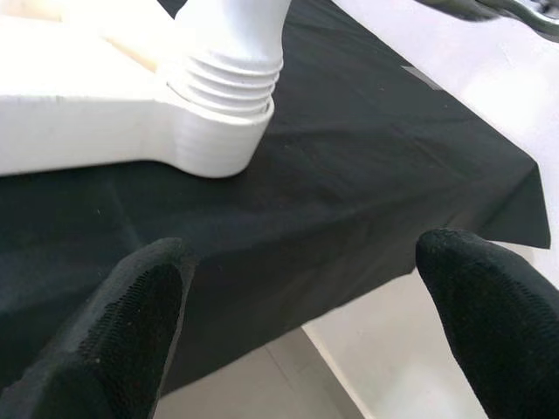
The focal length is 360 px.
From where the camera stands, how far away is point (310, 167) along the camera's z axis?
0.258 m

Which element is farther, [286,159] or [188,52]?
[286,159]

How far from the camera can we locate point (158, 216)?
6.95 inches

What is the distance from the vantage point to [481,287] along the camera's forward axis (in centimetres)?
7.6

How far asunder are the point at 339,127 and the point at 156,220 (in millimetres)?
200

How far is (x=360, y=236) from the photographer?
0.261m

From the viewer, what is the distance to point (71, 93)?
15.5cm

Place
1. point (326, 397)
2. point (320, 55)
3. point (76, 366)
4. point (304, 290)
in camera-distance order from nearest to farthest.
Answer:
point (76, 366) < point (304, 290) < point (320, 55) < point (326, 397)

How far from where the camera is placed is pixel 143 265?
79 mm

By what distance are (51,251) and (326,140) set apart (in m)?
0.211

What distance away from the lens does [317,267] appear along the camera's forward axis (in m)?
0.246

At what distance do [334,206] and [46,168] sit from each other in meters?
0.162

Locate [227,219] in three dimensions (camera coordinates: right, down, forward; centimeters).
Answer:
(-2.9, 0.6, 19.2)

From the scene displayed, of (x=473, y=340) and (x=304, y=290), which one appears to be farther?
(x=304, y=290)

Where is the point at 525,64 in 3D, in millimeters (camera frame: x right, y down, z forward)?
(325, -192, 471)

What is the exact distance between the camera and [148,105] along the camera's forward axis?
174 millimetres

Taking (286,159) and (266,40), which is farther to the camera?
(286,159)

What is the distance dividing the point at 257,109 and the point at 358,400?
834 mm

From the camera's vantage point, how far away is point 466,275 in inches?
3.18

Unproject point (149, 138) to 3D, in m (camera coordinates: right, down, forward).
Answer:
(-0.069, -0.037, 0.186)

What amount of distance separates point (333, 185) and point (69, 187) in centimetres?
16.1

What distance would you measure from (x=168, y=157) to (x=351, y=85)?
0.282m

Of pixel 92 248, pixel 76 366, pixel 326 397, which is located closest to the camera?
pixel 76 366
